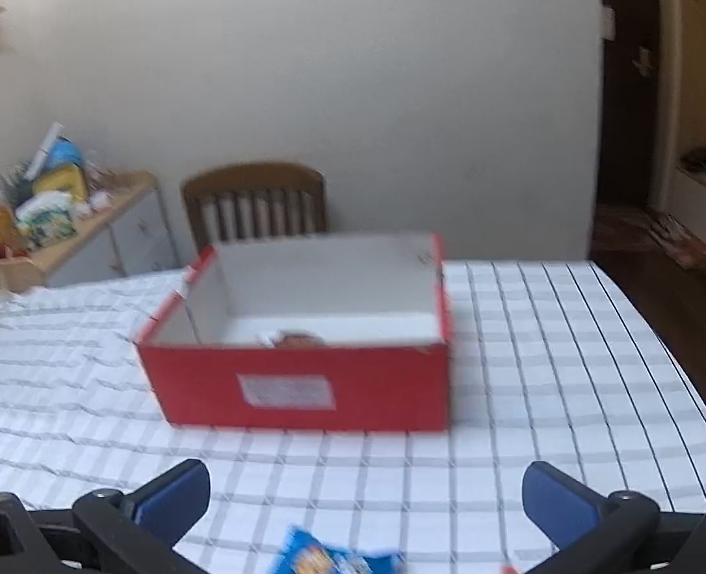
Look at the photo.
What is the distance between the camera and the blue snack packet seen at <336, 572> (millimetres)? Measured from the camera, the blue snack packet seen at <336, 572> is 262 mm away.
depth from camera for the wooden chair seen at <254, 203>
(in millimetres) The wooden chair seen at <254, 203> has a depth from the camera of 1320 mm.
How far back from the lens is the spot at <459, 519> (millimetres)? The spot at <459, 519> lies at roughly 327 mm from the camera.
